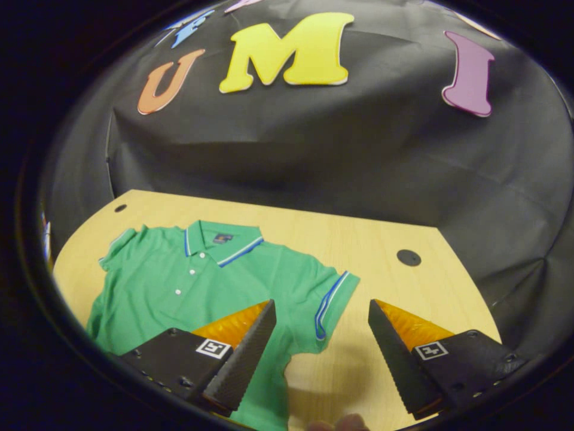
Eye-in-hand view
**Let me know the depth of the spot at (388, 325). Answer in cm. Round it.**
About 9 cm

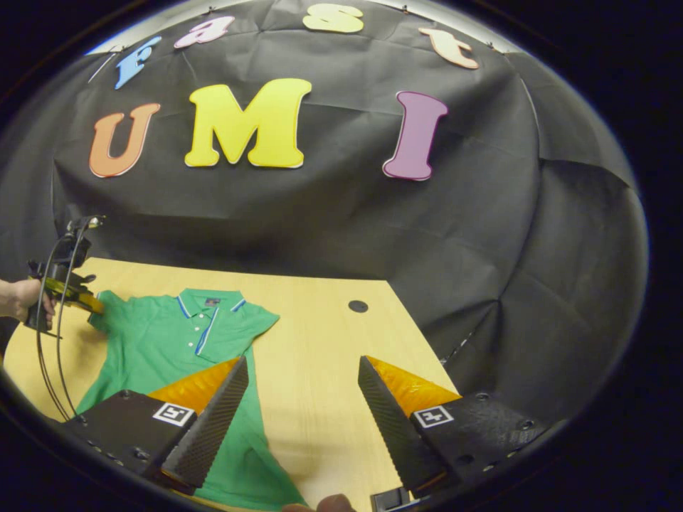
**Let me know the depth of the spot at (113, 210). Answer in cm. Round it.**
About 47 cm

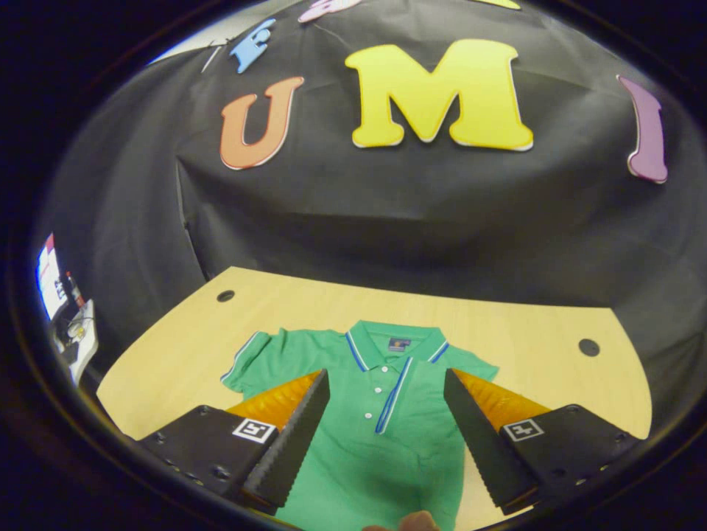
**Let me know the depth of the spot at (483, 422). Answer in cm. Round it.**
About 7 cm

